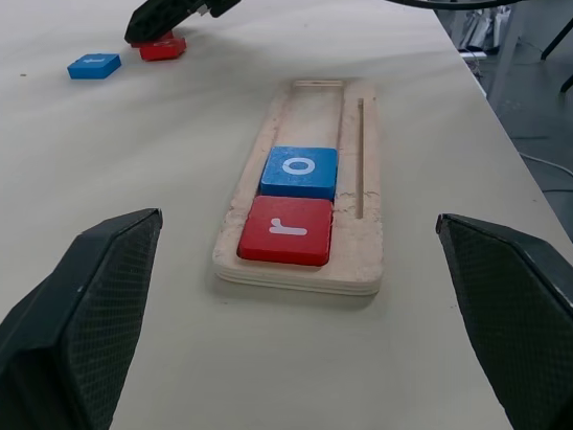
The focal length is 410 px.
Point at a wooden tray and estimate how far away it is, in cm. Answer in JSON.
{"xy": [314, 113], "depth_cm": 22.0}
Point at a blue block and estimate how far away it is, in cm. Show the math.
Position in the image: (297, 172)
Edges: (264, 169), (335, 174)
Span in the image = sqrt((335 - 264)^2 + (174 - 169)^2) = 71 px
True span ≈ 2.9 cm
Distance from the camera = focal length * true span / span in the image = 410 * 2.9 / 71 = 16.7 cm
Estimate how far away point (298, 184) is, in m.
0.162
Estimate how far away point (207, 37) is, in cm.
35.3
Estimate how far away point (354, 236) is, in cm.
14.4
